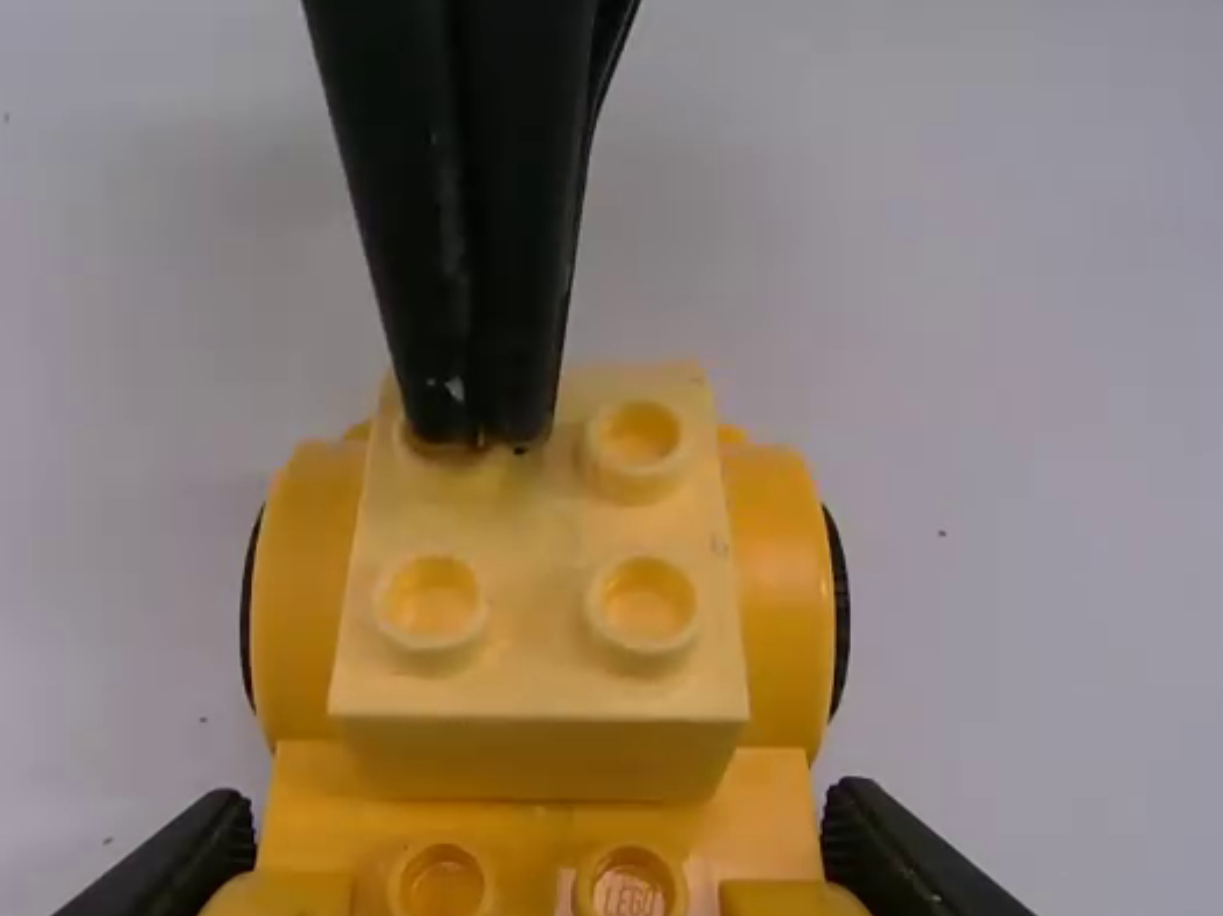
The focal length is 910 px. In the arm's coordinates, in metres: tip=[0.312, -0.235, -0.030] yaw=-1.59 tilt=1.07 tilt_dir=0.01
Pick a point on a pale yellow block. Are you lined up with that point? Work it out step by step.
Pale yellow block: at (536, 691)
Going straight down, the gripper lands at: (537, 837)
Offset right in the picture ≈ 0.002 m
Offset up in the picture ≈ 0.001 m
Picture right, in the arm's axes = (cos(yaw), sin(yaw)) = (cos(-1.59), sin(-1.59)) = (-0.019, -1.000)
Picture up, in the arm's axes = (-sin(yaw), cos(yaw)) = (1.000, -0.019)
Move = offset right × picture right + offset up × picture up = 0.002 × (-0.019, -1.000) + 0.001 × (1.000, -0.019) = (0.001, -0.002) m
Target = tip + move = (0.312, -0.235) + (0.001, -0.002) = (0.313, -0.237) m
Length of the move = √(0.001² + (-0.002)²) = 0.002 m
Lined up (within 0.02 m)? 0.002 < 0.02, so yes
